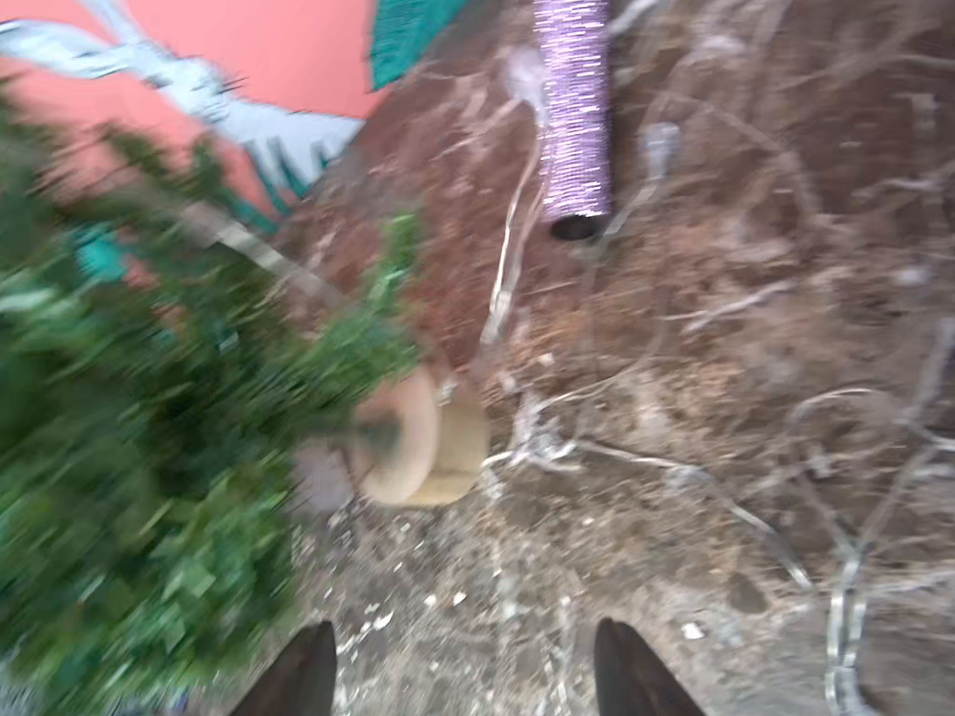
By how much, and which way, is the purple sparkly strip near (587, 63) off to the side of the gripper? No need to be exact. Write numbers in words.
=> Right by seventy-three millimetres.
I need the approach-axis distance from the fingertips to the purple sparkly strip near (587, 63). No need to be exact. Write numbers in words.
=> Two hundred fifty-four millimetres.
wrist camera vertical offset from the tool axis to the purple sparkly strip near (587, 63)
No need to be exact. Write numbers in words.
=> Up by one hundred twenty-eight millimetres.
